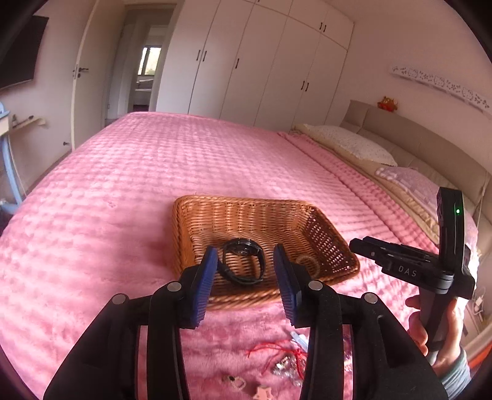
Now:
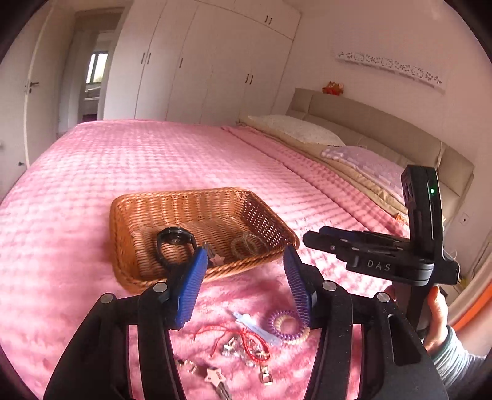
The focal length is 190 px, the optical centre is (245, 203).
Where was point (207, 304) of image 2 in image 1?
[265, 321]
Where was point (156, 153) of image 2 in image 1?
[215, 152]
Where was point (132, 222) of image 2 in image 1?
[192, 224]
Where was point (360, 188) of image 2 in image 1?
[409, 213]
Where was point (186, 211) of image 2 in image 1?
[251, 220]
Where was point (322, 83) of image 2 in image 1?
[377, 97]
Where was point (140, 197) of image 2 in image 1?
[204, 199]
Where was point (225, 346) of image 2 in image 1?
[277, 365]
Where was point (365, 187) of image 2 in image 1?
[414, 212]
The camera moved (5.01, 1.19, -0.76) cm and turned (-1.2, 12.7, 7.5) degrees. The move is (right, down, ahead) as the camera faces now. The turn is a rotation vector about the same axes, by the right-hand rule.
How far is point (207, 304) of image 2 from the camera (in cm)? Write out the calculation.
Same point in image 1: (265, 321)
Lens distortion: too large to triangulate
Depth ~ 23.0 cm
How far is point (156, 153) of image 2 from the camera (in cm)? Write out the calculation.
Same point in image 1: (215, 152)
Lens distortion: too large to triangulate
Depth ~ 62.4 cm
